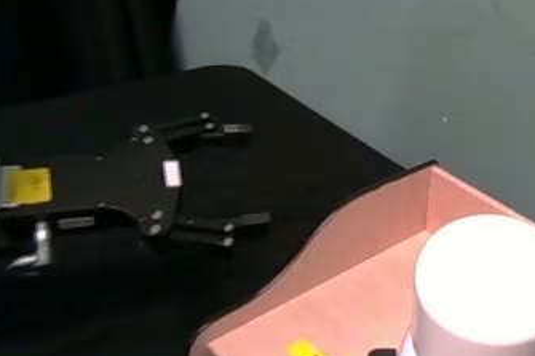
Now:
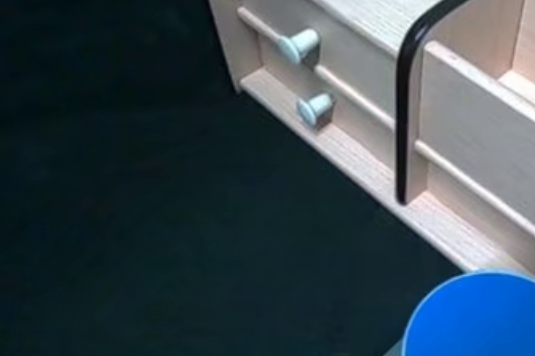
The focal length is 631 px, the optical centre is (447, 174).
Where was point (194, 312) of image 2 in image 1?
out of view
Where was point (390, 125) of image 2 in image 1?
out of view
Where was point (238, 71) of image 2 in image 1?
out of view
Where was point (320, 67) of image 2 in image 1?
out of view
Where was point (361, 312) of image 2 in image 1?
out of view
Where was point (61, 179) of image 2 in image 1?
out of view
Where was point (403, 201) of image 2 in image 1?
out of view
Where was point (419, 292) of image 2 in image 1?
out of view
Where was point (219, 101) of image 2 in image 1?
out of view
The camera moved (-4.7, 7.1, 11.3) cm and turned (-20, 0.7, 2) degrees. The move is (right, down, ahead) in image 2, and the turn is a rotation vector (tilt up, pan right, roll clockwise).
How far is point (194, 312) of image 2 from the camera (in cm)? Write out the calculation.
Match in image 1: out of view, so can't triangulate
Estimated depth: about 23.4 cm
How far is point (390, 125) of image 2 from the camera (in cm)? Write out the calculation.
Match in image 1: out of view, so can't triangulate
Estimated depth: about 24.3 cm
